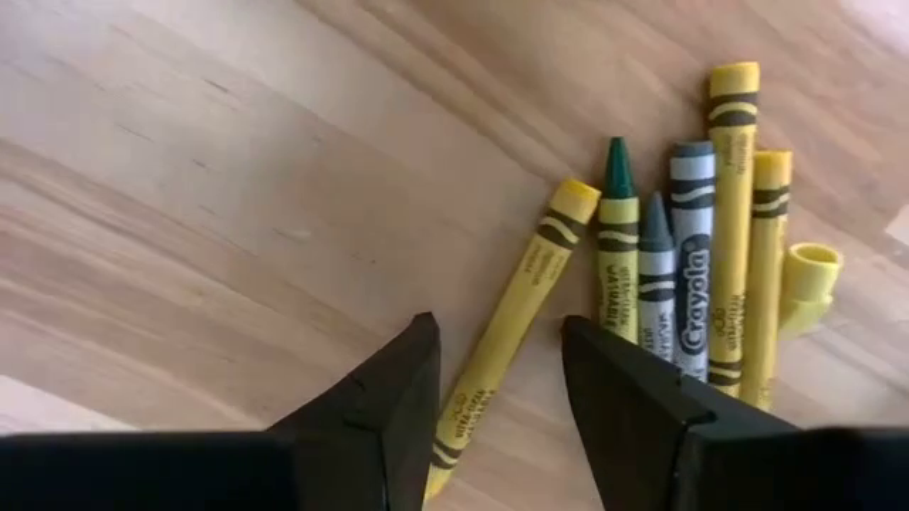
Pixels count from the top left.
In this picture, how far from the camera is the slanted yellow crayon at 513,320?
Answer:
10.7 cm.
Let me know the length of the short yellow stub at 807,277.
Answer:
2.2 cm.
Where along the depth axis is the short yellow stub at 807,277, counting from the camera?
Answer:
10.6 cm.
